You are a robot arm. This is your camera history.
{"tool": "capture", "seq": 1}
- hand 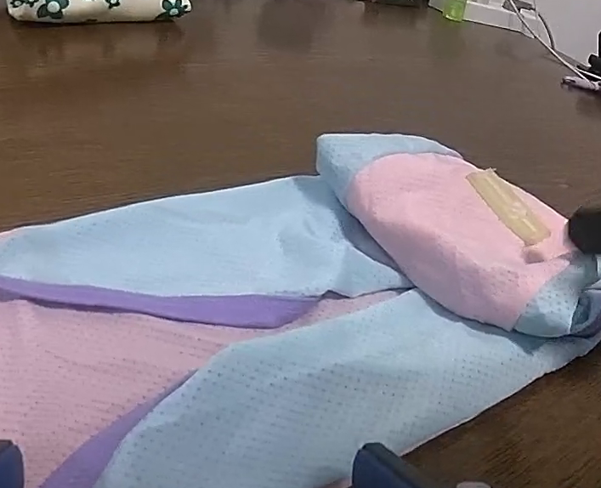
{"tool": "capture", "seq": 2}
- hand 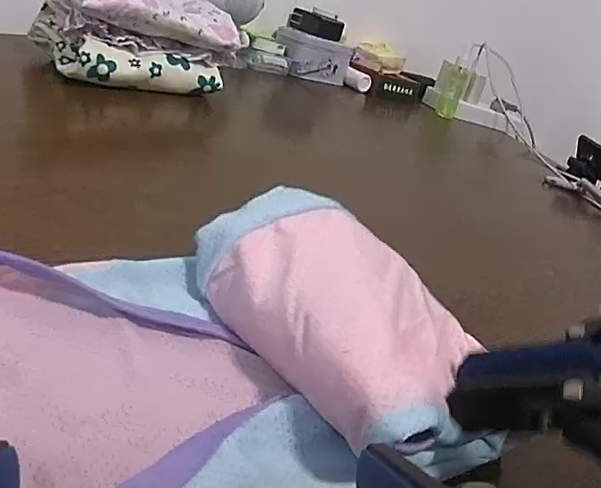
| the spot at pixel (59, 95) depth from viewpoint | 495 millimeters |
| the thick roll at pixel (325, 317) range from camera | 225 millimeters |
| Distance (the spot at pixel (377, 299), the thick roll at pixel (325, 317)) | 24 millimeters |
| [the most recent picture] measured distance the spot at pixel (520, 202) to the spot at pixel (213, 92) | 346 millimeters |
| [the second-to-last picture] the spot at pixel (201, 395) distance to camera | 174 millimeters |
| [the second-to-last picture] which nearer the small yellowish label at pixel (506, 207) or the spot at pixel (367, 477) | The spot at pixel (367, 477) |
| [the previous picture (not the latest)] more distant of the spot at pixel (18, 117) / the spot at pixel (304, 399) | The spot at pixel (18, 117) |
